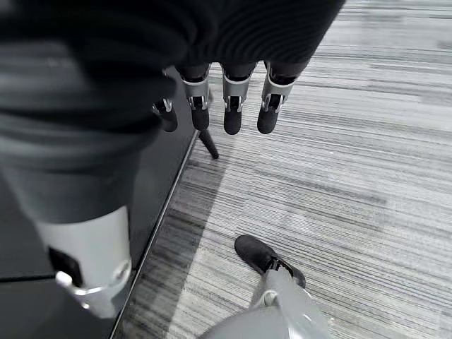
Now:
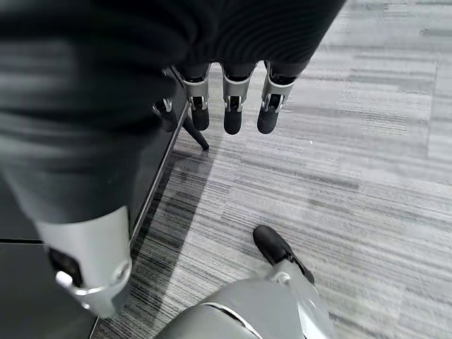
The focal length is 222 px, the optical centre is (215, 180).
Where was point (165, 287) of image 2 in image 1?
[171, 313]
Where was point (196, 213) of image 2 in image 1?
[206, 228]
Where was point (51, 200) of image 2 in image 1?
on the gripper
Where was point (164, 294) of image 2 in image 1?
[170, 321]
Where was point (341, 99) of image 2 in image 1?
[361, 109]
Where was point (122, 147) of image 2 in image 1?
on the gripper
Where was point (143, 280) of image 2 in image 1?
[145, 305]
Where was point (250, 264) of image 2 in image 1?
hidden
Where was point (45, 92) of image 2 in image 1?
on the gripper
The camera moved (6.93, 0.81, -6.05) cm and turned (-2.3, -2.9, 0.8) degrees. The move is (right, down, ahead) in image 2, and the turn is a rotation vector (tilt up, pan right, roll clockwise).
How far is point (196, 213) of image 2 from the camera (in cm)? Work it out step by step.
In image 1: (206, 228)
Lens distortion: small
With the camera's turn undone = (206, 228) rotated by (2.3, 2.9, -0.8) degrees = (218, 219)
Parallax in x = 218 - 196 = 22 px
Pixels from centre = 218 - 215 = 3 px
Depth = (focal length * move right - pixels from centre * move ahead) / parallax = (222 * 6.93 - 3 * (-6.05)) / 22 = (1538.46 - (-18.15)) / 22 = 1556.61 / 22 = 70.8 cm
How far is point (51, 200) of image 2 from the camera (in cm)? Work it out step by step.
In image 1: it moves with the camera, so can't triangulate
Estimated depth: about 6.4 cm
